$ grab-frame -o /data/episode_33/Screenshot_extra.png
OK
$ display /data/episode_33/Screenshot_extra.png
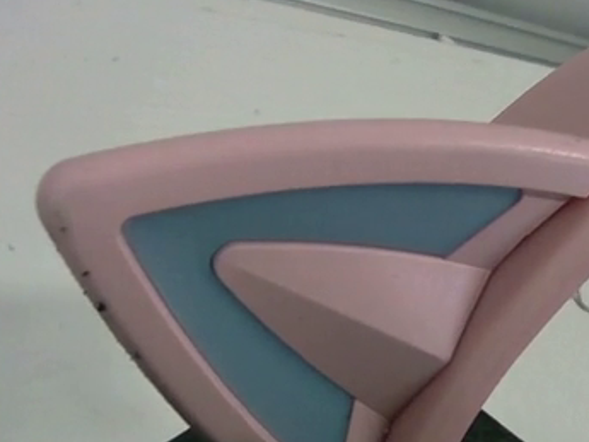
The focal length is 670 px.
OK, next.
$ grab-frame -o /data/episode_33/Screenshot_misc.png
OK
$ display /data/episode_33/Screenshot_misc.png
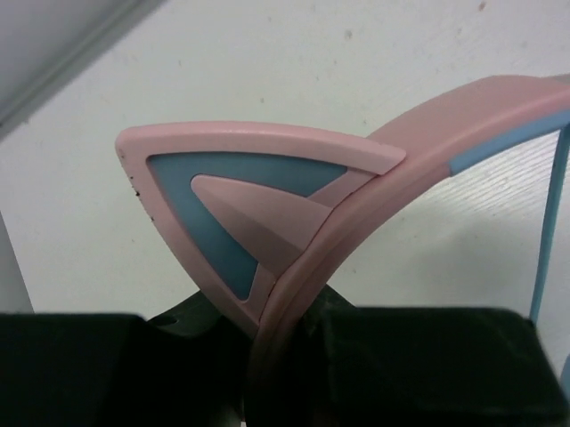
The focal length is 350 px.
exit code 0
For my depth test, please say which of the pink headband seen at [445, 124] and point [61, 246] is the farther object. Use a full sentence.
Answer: Looking at the pink headband seen at [445, 124] and point [61, 246], the one further back is point [61, 246].
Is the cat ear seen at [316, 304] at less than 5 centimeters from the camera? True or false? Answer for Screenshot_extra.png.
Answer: false
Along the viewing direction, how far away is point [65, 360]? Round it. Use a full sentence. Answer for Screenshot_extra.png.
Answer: The camera's distance to point [65, 360] comes out to 43 centimeters.
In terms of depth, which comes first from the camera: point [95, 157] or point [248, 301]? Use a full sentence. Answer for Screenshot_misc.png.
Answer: Of point [95, 157] and point [248, 301], the lower depth value goes to point [248, 301].
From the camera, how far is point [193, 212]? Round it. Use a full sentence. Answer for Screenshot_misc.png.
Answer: Point [193, 212] lies at roughly 7 centimeters from the camera.
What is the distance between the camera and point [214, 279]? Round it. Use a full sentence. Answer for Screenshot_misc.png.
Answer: The depth of point [214, 279] is 8 centimeters.
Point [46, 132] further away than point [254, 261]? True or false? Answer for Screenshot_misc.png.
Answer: true
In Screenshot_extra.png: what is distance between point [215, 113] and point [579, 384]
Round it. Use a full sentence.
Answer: The direct distance between point [215, 113] and point [579, 384] works out to 42 centimeters.
